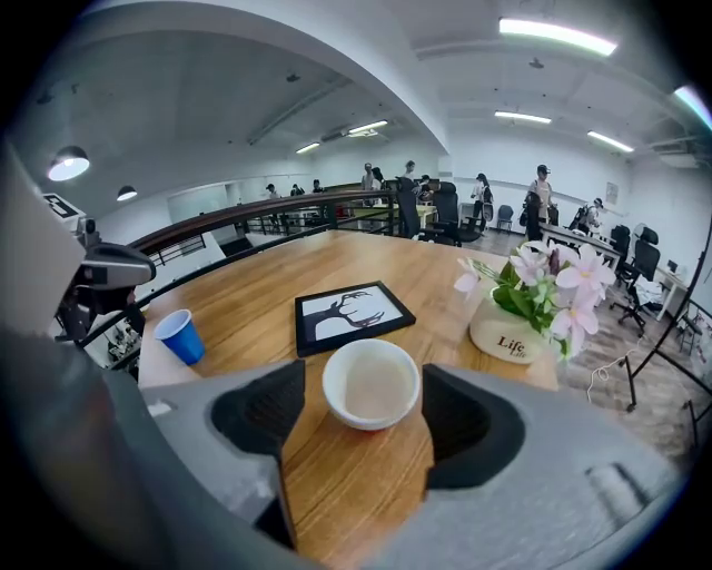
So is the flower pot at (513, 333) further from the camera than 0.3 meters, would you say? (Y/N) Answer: N.
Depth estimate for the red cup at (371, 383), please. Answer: 0.131 meters.
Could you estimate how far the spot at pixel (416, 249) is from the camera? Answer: 0.640 meters.
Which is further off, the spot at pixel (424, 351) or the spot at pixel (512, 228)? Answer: The spot at pixel (512, 228).
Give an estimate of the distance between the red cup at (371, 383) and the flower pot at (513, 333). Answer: 0.204 meters.
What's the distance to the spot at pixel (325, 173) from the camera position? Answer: 5.525 meters.
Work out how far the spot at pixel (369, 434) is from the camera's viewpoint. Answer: 0.141 meters.
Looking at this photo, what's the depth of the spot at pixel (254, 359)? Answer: 0.228 meters.
